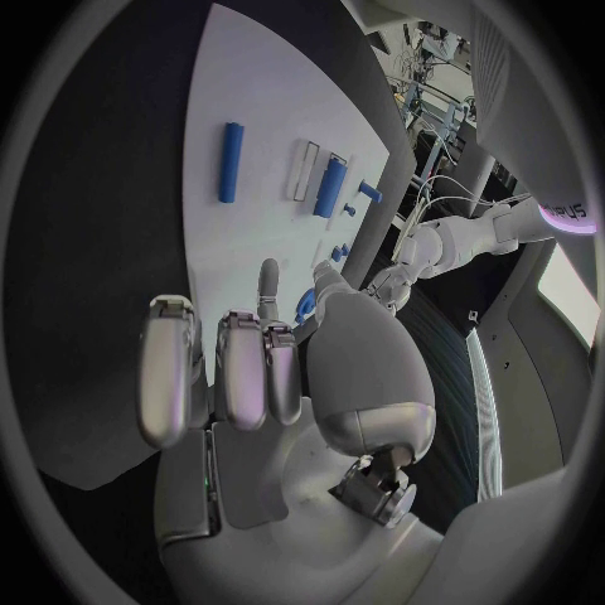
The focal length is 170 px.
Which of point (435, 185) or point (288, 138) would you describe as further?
point (435, 185)

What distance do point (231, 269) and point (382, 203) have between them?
0.45m

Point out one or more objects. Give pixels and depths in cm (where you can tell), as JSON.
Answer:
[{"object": "board", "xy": [252, 76]}, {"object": "thin bar", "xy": [231, 163], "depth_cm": 10.7}, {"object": "long block", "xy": [332, 185], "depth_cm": 18.3}]

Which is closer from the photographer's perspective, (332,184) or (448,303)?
(332,184)

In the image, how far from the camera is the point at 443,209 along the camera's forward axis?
1.53 m

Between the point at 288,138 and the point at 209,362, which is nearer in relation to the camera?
the point at 288,138

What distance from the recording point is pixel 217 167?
11.0 cm

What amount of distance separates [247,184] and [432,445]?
59.99 inches

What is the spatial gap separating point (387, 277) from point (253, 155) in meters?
0.37

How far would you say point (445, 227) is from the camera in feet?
1.03

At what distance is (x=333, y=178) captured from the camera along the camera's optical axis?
0.584ft

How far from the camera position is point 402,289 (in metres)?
0.36

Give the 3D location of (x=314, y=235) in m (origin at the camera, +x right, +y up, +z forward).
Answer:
(0.026, 0.087, 0.266)

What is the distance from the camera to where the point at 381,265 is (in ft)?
6.65

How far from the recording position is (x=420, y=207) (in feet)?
3.67

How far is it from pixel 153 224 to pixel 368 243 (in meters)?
0.55

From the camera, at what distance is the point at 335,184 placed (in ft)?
0.60

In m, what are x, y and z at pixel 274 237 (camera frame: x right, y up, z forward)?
(-0.030, 0.064, 0.203)
